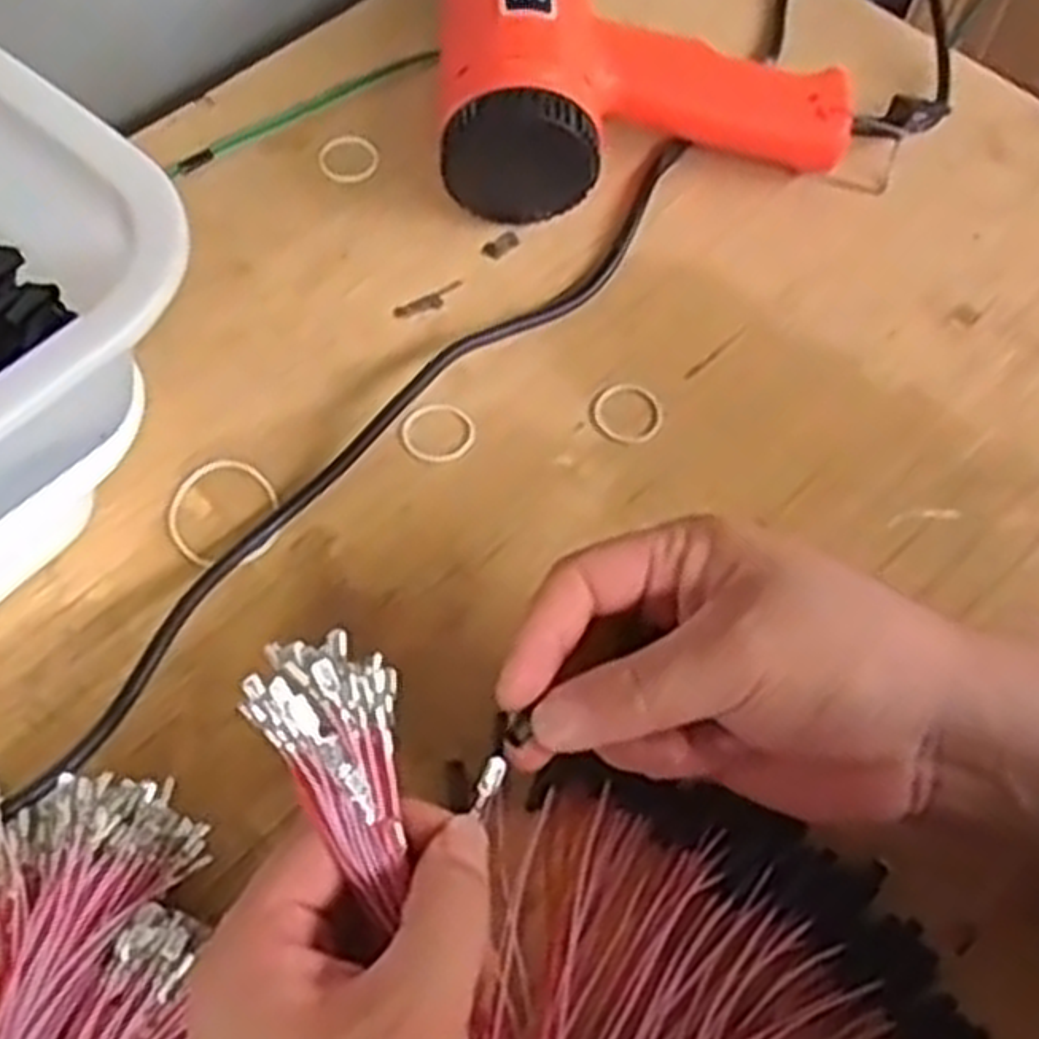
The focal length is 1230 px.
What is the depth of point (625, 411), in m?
0.508
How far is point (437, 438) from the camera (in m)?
0.502
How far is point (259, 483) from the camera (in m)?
0.483
